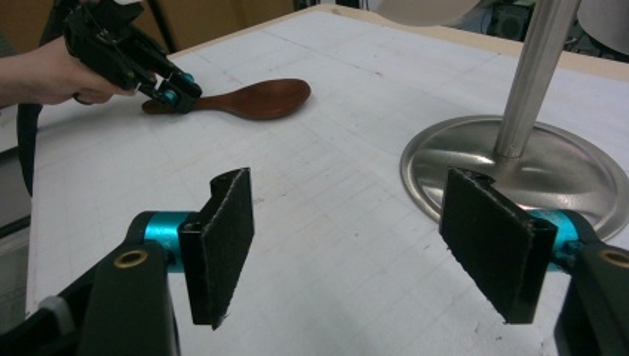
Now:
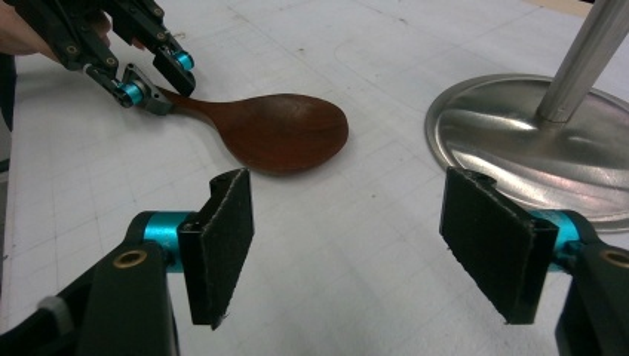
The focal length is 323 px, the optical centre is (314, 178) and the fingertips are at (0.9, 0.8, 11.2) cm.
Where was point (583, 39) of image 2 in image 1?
[522, 75]
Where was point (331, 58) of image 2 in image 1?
[316, 112]
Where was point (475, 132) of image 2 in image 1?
[443, 169]
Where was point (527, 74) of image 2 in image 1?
[489, 115]
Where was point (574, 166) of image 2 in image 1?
[531, 194]
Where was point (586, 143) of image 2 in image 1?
[538, 172]
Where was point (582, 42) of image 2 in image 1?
[522, 78]
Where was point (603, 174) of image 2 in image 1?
[557, 199]
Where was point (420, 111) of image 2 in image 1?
[396, 155]
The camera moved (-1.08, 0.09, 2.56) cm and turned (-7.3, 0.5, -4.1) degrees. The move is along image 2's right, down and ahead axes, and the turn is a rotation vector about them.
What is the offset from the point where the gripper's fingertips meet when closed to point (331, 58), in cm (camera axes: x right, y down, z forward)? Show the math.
Same point in image 1: (316, 112)
Lens distortion: small, but there's too little parallax to triangulate reliably
Depth ≈ 30.5 cm
Right of the camera = (x − centre x) × depth / focal length = (331 − 314) × 30.5 / 323 = 1.6 cm
Down from the camera = (y − centre y) × depth / focal length = (58 − 178) × 30.5 / 323 = -11.3 cm
Offset = (right, down, depth) − fingertips = (1.6, -11.3, 30.5) − (0.9, 0.8, 11.2) = (0.7, -12.1, 19.3) cm
Between the fingers? no
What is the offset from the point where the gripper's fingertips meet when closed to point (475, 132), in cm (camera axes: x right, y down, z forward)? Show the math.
Same point in image 1: (443, 169)
Lens distortion: small
Without the rotation = (443, 169) rotated by (7.3, -0.5, 4.1) degrees = (443, 137)
Shift in x = 443 − 475 = -32 px
Pixels from centre = 443 − 314 = 129 px
Depth = (focal length × move right − pixels from centre × move ahead) / shift = (323 × (-1.08) − 129 × 2.56) / (-32) = (-348.84 − 330.24) / (-32) = -679.08 / (-32) = 21.2 cm
Right of the camera = (x − centre x) × depth / focal length = (475 − 314) × 21.2 / 323 = 10.6 cm
Down from the camera = (y − centre y) × depth / focal length = (132 − 178) × 21.2 / 323 = -3.0 cm
Offset = (right, down, depth) − fingertips = (10.6, -3.0, 21.2) − (0.9, 0.8, 11.2) = (9.7, -3.8, 10.0) cm
Between the fingers? no
